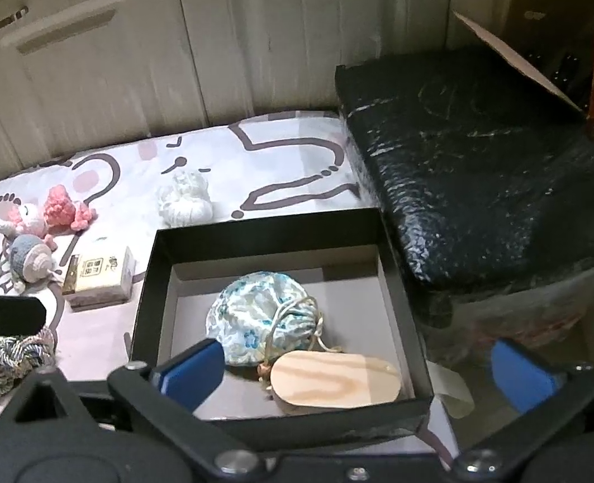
(1) Does the gap between the lens and the surface at (459, 201) exceed 600 mm? Yes or no?
Solution: no
(2) Tell me the distance between the camera and the surface at (215, 325).
Solution: 334 mm
(3) Camera distance of the surface at (265, 185)?
Solution: 490 mm
(4) the depth at the surface at (388, 376)?
Solution: 284 mm
(5) Which is further into the scene, the surface at (287, 374) or the surface at (322, 331)?
Solution: the surface at (322, 331)
